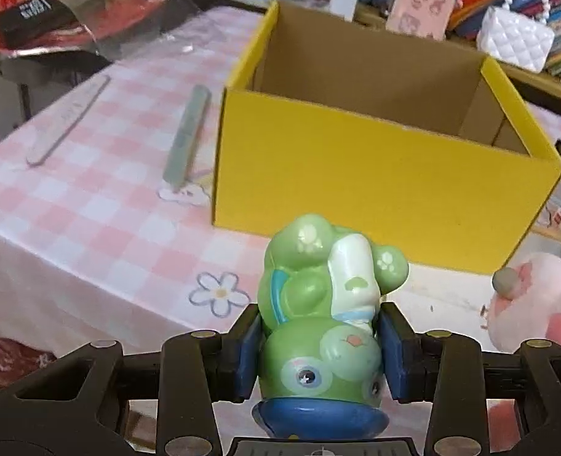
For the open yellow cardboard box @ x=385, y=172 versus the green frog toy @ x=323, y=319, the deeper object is the open yellow cardboard box.
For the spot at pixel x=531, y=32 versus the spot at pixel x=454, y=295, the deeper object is the spot at pixel x=531, y=32.
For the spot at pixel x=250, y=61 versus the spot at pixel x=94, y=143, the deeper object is the spot at pixel x=94, y=143.
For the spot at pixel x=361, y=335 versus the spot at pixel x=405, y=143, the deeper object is the spot at pixel x=405, y=143.
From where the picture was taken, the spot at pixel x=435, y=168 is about 29.7 cm away.
